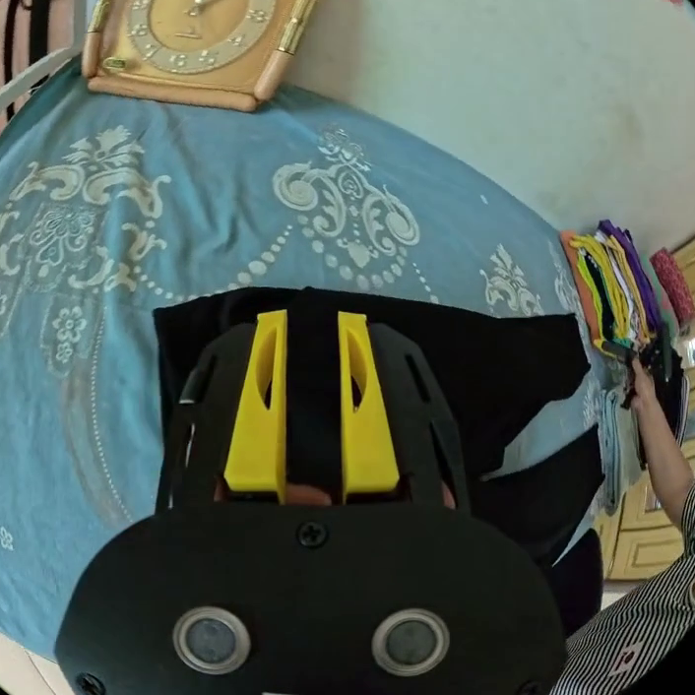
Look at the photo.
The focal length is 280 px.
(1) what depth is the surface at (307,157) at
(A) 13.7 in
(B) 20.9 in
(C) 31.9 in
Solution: A
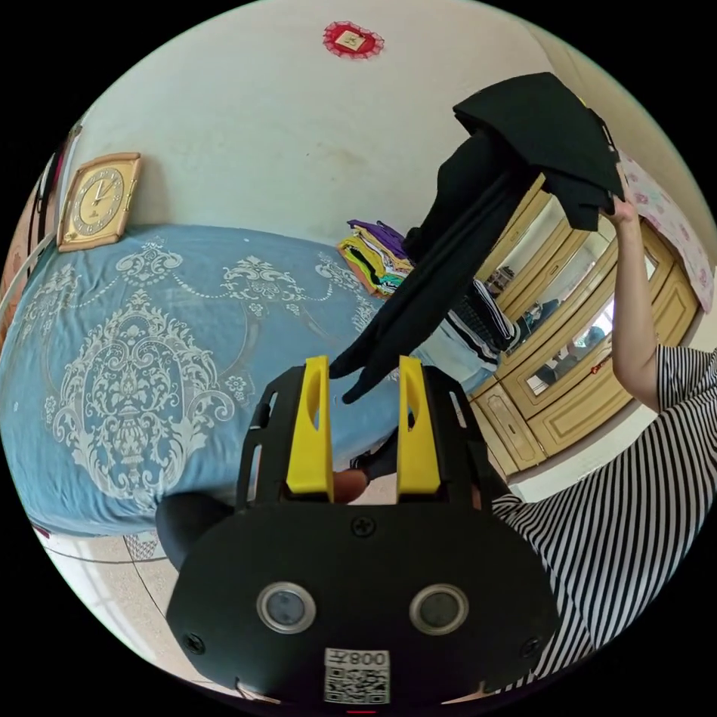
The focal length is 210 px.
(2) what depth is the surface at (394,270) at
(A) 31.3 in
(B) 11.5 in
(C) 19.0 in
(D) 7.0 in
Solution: A
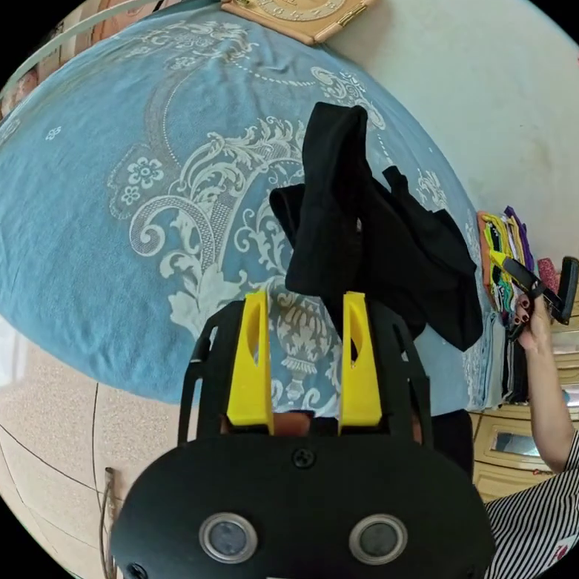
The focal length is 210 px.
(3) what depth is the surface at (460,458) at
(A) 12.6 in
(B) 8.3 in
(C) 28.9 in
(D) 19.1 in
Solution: A
